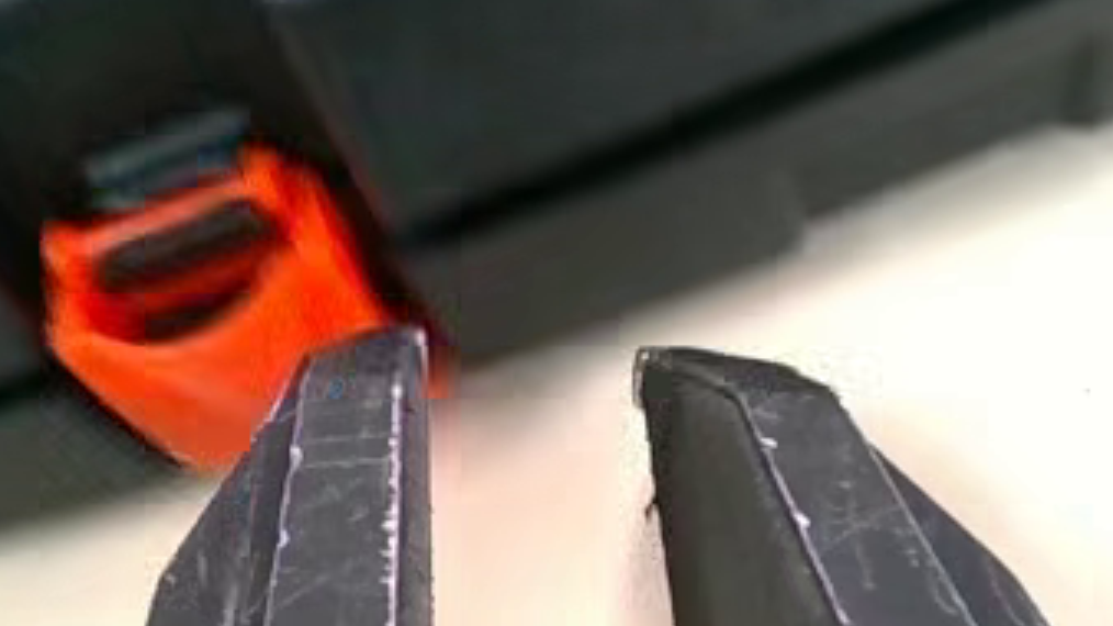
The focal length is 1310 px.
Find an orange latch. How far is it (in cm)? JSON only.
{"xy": [192, 298], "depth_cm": 11.2}
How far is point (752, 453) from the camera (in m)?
0.082
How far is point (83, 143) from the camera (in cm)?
10.9
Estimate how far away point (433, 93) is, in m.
0.098
